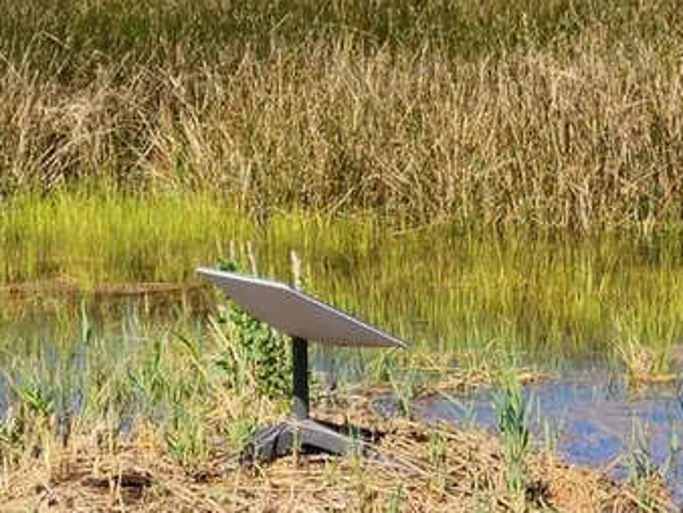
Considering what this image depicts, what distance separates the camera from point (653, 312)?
955cm

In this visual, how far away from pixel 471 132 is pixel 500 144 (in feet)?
0.57

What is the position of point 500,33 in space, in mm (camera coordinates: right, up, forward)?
(1182, 1665, 15602)

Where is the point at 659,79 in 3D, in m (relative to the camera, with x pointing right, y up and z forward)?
(1.78, 0.99, 11.73)

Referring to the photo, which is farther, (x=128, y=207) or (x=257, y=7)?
(x=257, y=7)

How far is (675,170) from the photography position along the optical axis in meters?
11.4

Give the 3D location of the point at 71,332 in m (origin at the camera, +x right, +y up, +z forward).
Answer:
(-1.23, -0.34, 9.41)

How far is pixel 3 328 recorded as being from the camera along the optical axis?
9540 mm

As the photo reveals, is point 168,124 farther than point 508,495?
Yes

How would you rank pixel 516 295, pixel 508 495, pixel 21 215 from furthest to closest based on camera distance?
pixel 21 215 > pixel 516 295 > pixel 508 495

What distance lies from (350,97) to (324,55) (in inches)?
55.7

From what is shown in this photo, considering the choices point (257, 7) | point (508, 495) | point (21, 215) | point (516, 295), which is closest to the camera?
point (508, 495)

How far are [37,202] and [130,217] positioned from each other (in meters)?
0.68

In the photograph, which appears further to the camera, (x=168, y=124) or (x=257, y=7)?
(x=257, y=7)

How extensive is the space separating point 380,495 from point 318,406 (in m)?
1.21

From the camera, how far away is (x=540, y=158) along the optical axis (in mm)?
11596

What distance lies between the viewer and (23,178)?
40.7 feet

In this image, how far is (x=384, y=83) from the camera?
12726mm

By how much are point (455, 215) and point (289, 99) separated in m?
1.48

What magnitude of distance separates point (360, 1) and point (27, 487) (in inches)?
421

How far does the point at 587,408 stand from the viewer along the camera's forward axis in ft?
25.8

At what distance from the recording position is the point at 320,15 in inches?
634

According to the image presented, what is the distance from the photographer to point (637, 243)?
11131mm
